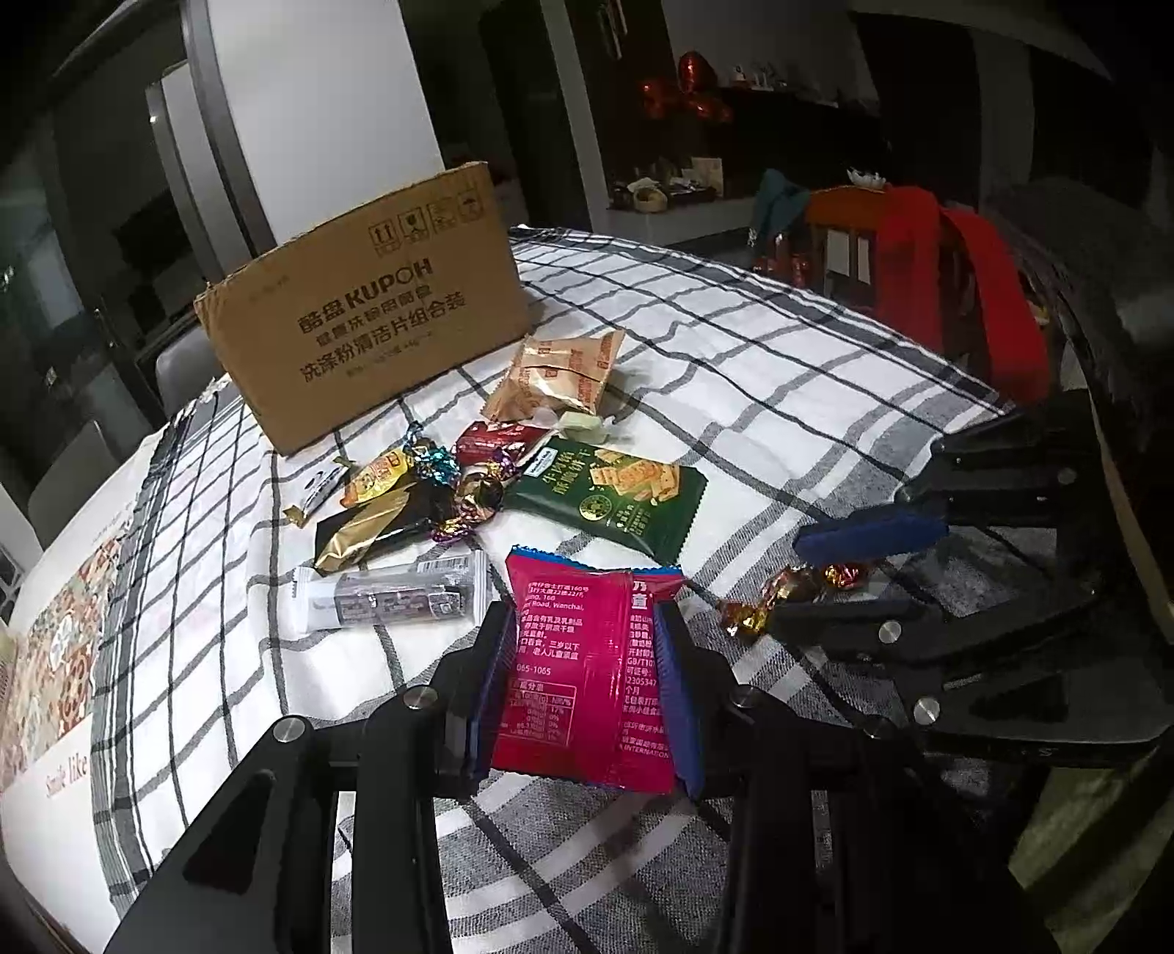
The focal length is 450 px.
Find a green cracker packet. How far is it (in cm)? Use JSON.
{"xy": [633, 501], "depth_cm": 19.9}
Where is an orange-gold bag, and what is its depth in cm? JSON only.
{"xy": [564, 372], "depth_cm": 24.5}
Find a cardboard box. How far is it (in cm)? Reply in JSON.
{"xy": [405, 286], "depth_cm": 28.0}
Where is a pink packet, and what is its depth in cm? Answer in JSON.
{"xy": [580, 713], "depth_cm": 10.1}
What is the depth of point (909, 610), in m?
0.098
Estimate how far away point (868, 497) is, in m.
0.185
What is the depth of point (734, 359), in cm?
28.1
